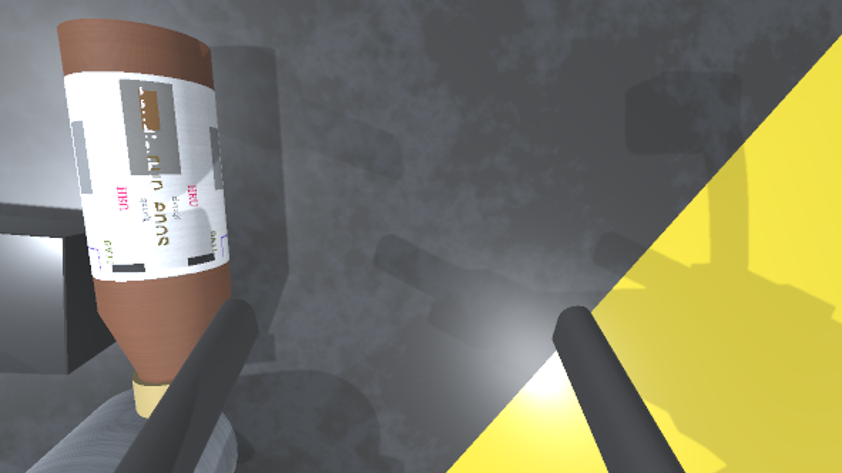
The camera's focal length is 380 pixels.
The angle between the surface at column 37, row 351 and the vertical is 90°.
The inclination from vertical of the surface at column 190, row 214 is 40°.
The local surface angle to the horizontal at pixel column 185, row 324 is 41°.
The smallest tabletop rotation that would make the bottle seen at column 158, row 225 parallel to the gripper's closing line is 88°.
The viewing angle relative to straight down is 13°.
